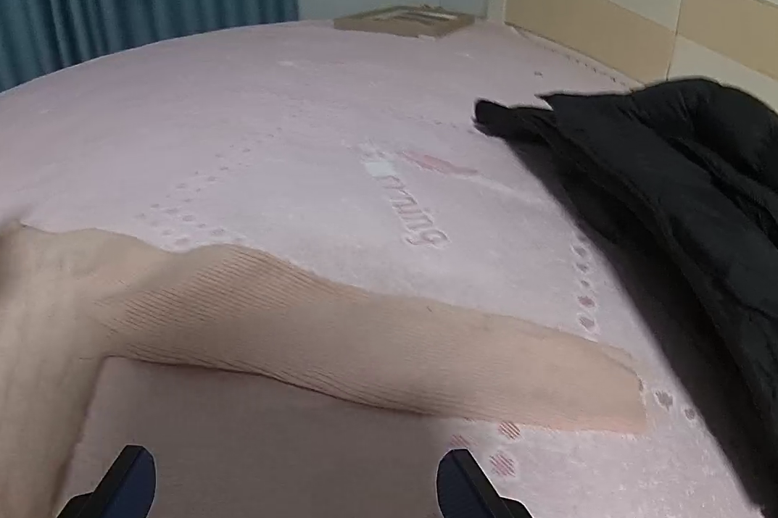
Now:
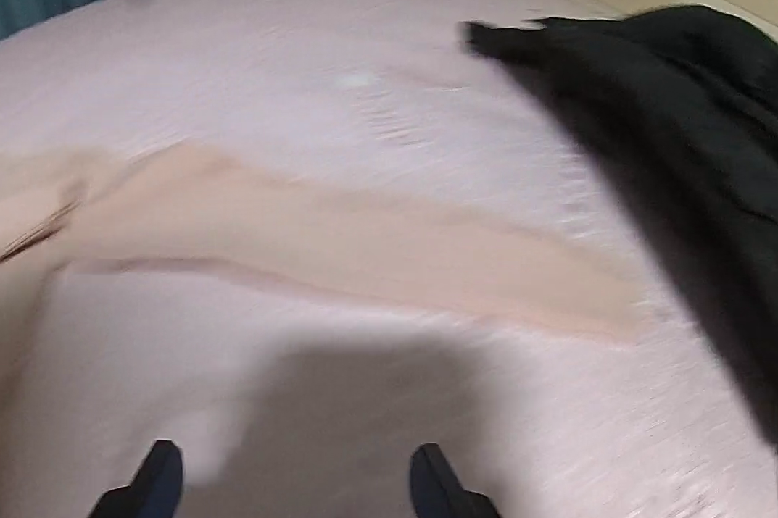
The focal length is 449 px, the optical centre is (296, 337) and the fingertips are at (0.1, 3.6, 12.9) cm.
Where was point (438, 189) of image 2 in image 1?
[462, 290]
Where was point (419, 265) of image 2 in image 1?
[448, 370]
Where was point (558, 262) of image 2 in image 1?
[573, 359]
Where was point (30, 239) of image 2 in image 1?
[69, 329]
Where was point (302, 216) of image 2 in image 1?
[338, 322]
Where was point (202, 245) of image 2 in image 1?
[244, 350]
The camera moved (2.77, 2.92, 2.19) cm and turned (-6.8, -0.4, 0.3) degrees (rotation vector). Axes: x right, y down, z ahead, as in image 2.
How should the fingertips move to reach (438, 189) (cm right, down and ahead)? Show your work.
In image 1: (462, 290)
Lens distortion: too large to triangulate
Depth by eye ≈ 28.2 cm
Right of the camera ≈ 9.6 cm
Down from the camera ≈ -10.1 cm
From the fingertips = (right, down, depth) − fingertips = (9.6, -10.1, 28.2) − (0.1, 3.6, 12.9) = (9.5, -13.7, 15.3) cm
Between the fingers? no
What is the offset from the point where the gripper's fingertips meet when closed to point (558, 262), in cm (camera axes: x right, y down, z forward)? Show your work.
In image 1: (573, 359)
Lens distortion: too large to triangulate
Depth by eye ≈ 23.7 cm
Right of the camera ≈ 16.0 cm
Down from the camera ≈ -4.6 cm
From the fingertips = (right, down, depth) − fingertips = (16.0, -4.6, 23.7) − (0.1, 3.6, 12.9) = (15.9, -8.2, 10.8) cm
Between the fingers? no
